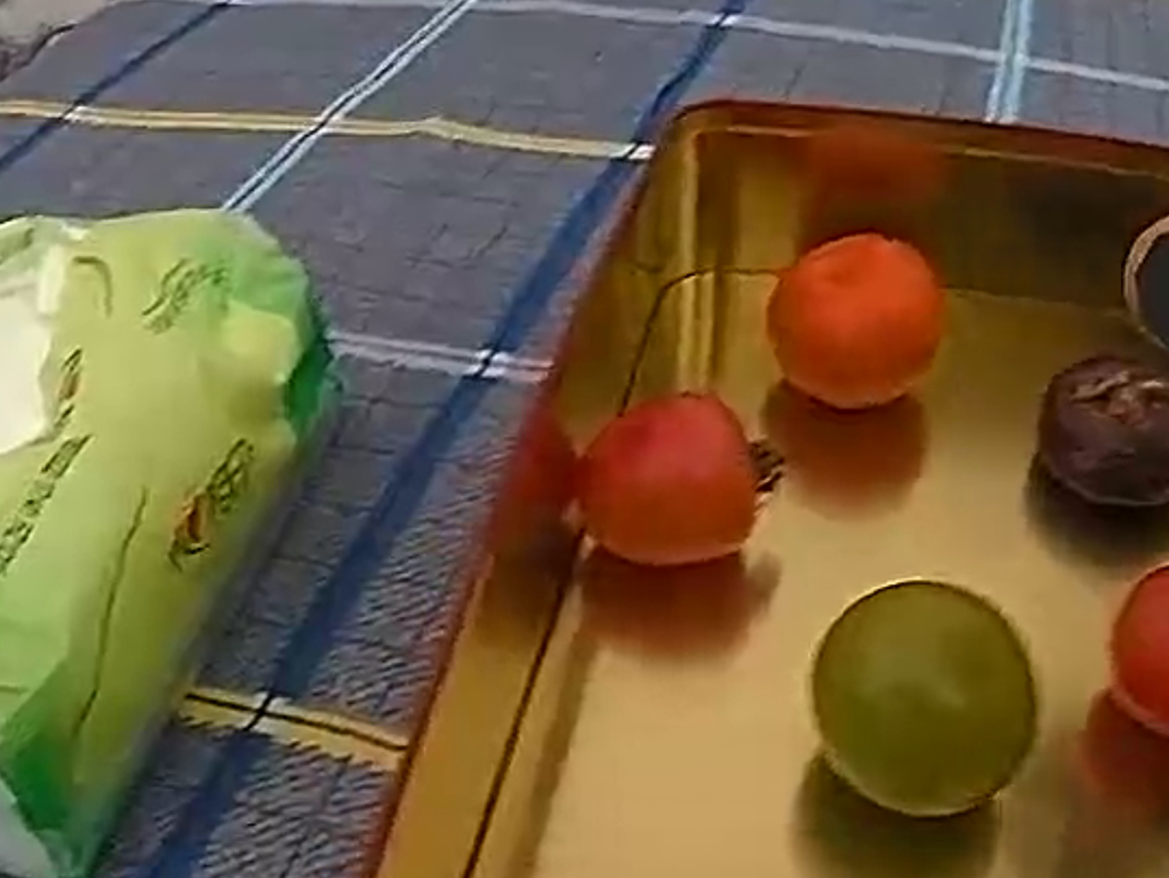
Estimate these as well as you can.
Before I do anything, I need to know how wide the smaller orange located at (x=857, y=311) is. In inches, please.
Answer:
roughly 1.5 inches
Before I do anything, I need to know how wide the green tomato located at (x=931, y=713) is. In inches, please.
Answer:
roughly 1.4 inches
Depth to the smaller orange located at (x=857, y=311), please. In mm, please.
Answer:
roughly 273 millimetres
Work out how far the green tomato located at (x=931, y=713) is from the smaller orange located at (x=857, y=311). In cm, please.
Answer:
roughly 10.6 centimetres
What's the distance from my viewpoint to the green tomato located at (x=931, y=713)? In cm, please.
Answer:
roughly 19.7 centimetres
